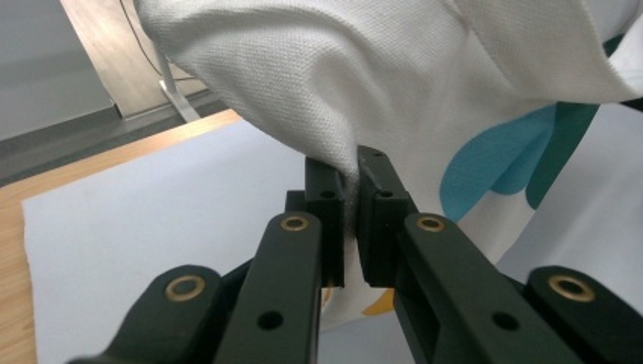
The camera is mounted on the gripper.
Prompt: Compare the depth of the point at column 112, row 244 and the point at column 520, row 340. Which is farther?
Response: The point at column 112, row 244

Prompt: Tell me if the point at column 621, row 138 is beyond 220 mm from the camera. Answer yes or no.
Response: Yes

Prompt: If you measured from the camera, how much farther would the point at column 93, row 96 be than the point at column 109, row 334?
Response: 1205 mm

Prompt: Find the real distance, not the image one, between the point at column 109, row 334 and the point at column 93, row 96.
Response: 1557 mm

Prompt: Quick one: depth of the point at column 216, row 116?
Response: 470 mm

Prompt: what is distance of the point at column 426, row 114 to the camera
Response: 132 mm

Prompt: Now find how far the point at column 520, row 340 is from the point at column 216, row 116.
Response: 475 mm

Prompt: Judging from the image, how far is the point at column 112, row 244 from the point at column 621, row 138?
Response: 611 mm

